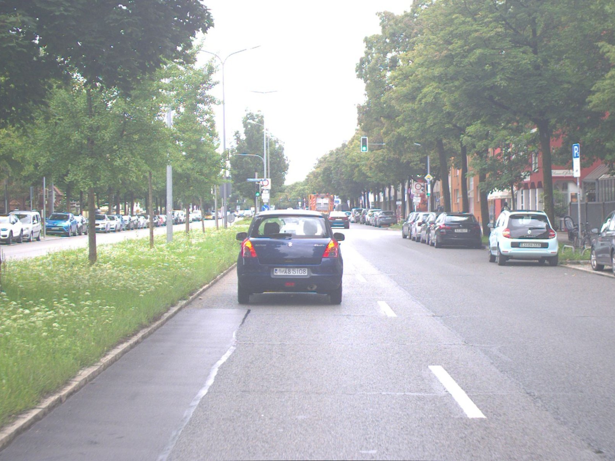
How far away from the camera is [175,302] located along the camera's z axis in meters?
17.8

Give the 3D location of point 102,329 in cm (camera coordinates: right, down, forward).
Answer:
(-203, 98, 1313)

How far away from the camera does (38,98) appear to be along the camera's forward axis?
19.6m

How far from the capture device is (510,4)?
4279cm

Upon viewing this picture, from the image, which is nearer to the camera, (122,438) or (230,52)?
(122,438)

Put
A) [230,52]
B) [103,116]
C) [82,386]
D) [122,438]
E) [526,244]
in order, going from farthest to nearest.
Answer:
1. [230,52]
2. [526,244]
3. [103,116]
4. [82,386]
5. [122,438]

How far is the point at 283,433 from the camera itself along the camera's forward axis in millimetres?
8942

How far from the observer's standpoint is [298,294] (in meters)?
19.9

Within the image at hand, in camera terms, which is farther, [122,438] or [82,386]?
[82,386]

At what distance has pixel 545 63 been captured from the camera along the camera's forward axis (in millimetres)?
43698

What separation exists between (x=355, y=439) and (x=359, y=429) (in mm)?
350

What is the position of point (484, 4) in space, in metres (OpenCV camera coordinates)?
(5.76, -7.29, 42.66)

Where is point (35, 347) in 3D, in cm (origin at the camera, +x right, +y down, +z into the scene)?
(-233, 99, 1133)

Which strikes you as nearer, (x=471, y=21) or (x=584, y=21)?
(x=471, y=21)

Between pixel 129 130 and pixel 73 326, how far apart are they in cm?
1322

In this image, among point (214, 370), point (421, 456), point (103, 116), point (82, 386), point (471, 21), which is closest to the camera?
point (421, 456)

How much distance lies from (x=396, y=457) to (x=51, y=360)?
13.0ft

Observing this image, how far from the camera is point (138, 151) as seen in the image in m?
25.7

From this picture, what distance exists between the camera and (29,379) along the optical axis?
9.67 meters

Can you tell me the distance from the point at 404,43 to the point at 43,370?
63.7 metres

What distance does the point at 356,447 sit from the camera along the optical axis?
27.1ft

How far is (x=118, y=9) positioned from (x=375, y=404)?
944cm

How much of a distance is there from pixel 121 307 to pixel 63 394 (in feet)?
18.8
